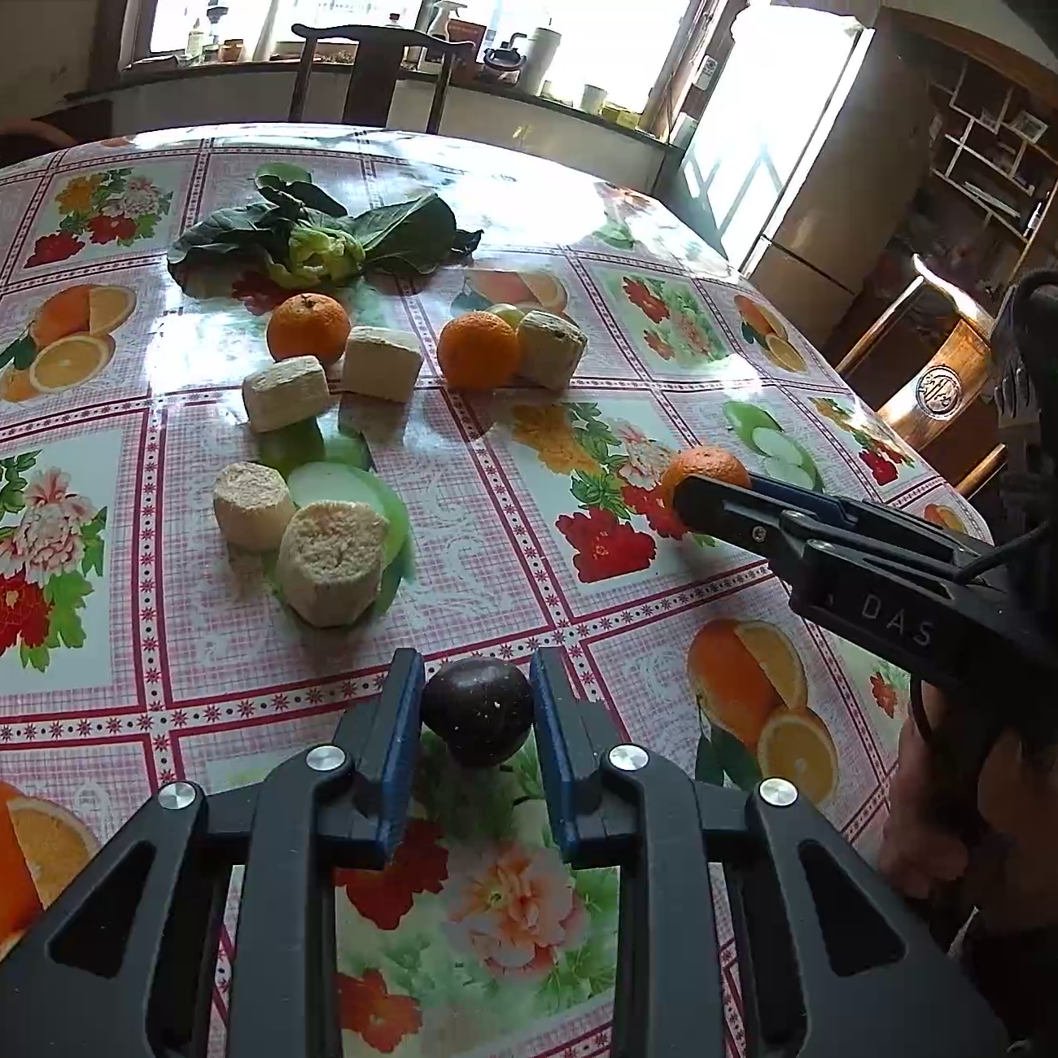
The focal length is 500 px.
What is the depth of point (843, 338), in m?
1.31
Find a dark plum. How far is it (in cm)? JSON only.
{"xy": [478, 708], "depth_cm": 10.9}
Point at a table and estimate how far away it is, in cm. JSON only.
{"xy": [189, 651], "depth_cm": 11.9}
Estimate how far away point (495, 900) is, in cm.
10.2
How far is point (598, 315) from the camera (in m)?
0.28
